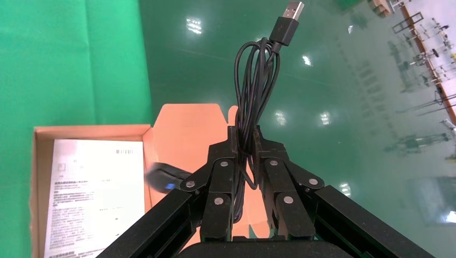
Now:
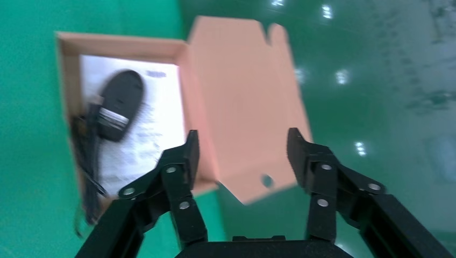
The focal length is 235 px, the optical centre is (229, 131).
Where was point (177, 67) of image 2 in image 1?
[143, 144]
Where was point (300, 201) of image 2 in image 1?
out of view
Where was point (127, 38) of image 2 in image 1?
[97, 125]
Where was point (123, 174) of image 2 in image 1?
[82, 251]
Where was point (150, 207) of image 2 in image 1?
on the gripper
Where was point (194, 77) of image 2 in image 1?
[155, 156]
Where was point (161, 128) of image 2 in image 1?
[122, 202]
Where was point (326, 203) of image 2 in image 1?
on the gripper
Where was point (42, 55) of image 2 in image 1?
[19, 142]
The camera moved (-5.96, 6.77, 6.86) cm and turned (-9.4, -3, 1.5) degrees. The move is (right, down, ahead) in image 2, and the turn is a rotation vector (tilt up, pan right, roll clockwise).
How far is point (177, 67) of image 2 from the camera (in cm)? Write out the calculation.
Match in image 1: (143, 144)
Lens distortion: small
Corrected for the turn = (143, 144) rotated by (9.4, 3, -1.5) degrees = (156, 108)
Shift in y = 108 - 67 = 41 px
Pixels from centre = 108 - 131 = -23 px
Depth = (focal length × move down - pixels from centre × move ahead) / shift = (235 × 6.77 - (-23) × 6.86) / 41 = (1590.95 - (-157.78)) / 41 = 1748.73 / 41 = 42.7 cm
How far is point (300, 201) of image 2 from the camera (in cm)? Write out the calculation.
Match in image 1: out of view, so can't triangulate
Depth ≈ 53.9 cm
